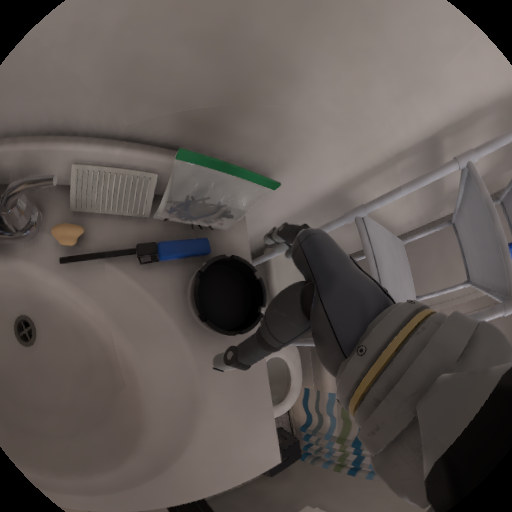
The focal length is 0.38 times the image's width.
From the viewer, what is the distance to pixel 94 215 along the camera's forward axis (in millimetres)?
180

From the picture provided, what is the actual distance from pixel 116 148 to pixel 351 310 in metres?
0.245

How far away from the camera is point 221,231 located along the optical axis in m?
0.291

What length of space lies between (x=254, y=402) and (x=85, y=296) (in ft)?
0.880

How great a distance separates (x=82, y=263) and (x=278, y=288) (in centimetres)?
45.3

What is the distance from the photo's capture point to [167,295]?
8.45 inches

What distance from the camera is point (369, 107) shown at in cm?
15.1

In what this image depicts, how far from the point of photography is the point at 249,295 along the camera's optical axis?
0.278 m

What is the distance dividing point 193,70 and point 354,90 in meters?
0.163

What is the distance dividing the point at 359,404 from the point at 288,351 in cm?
90.8

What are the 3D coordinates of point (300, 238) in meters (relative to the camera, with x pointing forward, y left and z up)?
(0.131, -0.031, 0.012)

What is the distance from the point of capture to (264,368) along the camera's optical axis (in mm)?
258

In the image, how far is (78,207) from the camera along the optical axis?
0.161m

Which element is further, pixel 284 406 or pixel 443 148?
pixel 284 406

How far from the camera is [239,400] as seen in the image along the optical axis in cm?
21.8

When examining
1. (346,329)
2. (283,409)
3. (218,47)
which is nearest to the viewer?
(346,329)

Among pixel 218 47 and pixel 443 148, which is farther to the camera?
pixel 443 148

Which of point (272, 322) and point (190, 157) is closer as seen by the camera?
point (272, 322)

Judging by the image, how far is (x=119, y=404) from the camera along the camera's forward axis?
159 mm

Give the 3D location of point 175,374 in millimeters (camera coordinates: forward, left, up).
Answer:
(190, 98, -144)

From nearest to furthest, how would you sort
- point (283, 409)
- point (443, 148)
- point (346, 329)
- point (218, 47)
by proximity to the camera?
point (346, 329) → point (218, 47) → point (443, 148) → point (283, 409)

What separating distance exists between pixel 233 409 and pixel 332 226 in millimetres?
344

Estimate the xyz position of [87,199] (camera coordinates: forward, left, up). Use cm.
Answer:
(16.3, 20.4, 6.8)
